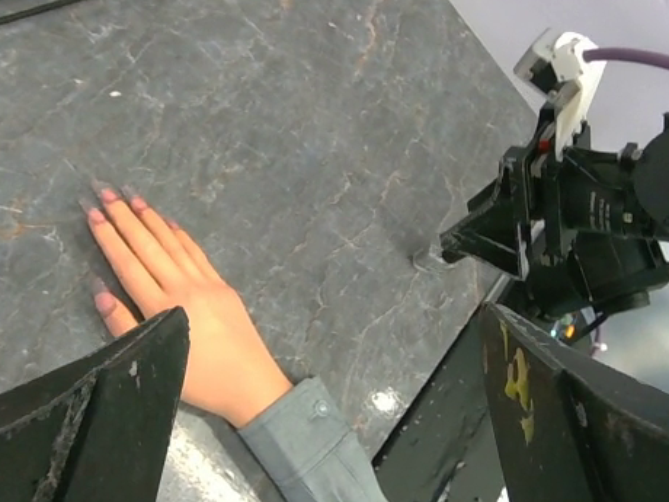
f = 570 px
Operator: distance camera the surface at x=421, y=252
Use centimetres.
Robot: 56.1 cm.
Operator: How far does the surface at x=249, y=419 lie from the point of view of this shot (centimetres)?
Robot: 37.8 cm.
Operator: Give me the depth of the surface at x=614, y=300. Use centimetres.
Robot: 52.8 cm.
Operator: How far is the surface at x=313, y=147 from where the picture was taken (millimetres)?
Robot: 536 mm.
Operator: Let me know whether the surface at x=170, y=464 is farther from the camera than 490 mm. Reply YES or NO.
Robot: NO.
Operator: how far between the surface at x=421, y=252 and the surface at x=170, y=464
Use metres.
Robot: 0.302 m.
